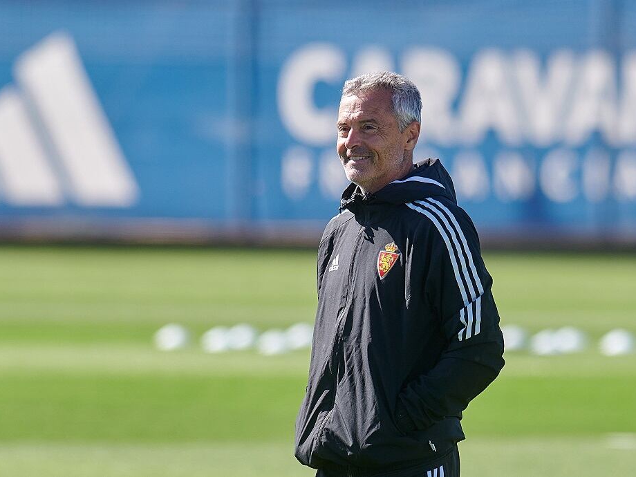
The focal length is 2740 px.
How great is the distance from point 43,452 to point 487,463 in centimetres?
296

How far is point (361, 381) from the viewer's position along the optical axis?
866 centimetres

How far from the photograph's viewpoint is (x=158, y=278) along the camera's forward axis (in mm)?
49730

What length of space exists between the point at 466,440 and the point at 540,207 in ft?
160

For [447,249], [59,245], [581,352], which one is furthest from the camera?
[59,245]

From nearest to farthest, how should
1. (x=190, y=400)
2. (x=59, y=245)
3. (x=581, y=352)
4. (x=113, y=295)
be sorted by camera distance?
(x=190, y=400) < (x=581, y=352) < (x=113, y=295) < (x=59, y=245)

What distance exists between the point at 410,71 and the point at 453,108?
1700 mm

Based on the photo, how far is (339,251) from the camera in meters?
9.12

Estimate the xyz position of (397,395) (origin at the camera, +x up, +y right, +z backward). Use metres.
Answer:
(-0.49, 0.25, -8.59)

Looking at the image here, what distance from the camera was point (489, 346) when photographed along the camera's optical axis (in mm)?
8686

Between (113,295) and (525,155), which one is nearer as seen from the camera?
(113,295)

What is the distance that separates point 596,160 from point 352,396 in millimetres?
60230

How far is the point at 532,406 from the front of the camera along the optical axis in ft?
75.1

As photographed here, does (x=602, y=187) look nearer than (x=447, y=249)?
No

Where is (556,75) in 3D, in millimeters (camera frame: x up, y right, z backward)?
(4129, 6040, -69353)

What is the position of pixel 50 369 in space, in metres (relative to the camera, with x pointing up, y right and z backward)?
(-1.27, -2.60, -26.59)

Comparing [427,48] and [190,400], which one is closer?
[190,400]

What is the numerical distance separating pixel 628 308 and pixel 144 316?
8.13m

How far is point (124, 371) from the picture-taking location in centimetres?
2634

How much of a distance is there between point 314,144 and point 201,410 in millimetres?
46310

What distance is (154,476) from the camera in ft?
54.8

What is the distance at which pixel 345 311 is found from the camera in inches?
347

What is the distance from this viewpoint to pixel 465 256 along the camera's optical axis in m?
8.49
